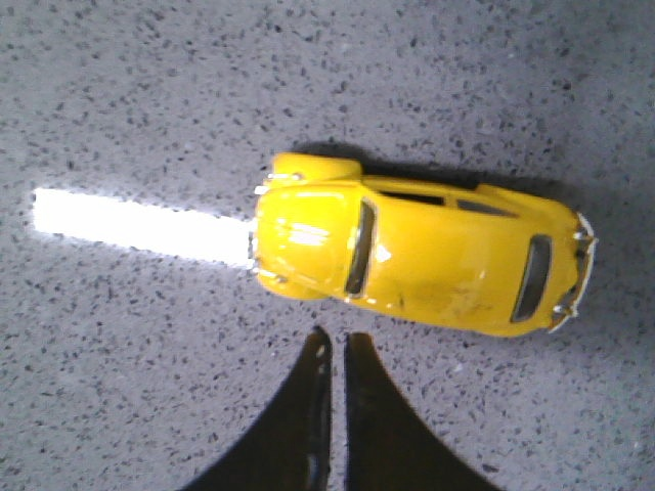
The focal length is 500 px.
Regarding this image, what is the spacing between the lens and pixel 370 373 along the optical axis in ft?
0.31

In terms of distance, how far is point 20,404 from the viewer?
20.4cm

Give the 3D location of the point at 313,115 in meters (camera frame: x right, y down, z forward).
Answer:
(-0.006, -0.042, 0.176)

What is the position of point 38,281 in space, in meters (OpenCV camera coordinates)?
(-0.113, 0.018, 0.195)

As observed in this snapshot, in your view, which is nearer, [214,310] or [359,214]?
[359,214]

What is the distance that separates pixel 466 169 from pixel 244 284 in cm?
9.1

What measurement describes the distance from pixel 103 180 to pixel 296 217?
0.268 ft

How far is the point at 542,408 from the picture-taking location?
7.34 inches

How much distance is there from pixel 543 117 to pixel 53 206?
0.18 metres

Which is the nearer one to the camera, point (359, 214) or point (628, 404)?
point (359, 214)

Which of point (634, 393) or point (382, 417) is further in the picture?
point (634, 393)

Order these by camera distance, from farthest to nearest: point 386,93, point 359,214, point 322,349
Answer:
point 386,93 → point 359,214 → point 322,349

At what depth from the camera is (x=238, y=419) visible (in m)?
0.20

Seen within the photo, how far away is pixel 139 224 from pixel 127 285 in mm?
25

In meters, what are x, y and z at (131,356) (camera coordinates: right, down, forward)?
(-0.078, 0.048, 0.197)

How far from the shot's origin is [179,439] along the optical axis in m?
0.20

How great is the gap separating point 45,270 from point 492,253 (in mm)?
164

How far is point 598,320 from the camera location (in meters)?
0.18

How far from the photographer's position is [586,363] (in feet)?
0.60

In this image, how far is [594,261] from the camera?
176 millimetres

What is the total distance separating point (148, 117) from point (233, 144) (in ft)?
0.10

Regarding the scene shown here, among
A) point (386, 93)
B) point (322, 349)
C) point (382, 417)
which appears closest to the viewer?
point (382, 417)

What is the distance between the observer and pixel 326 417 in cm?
11.4
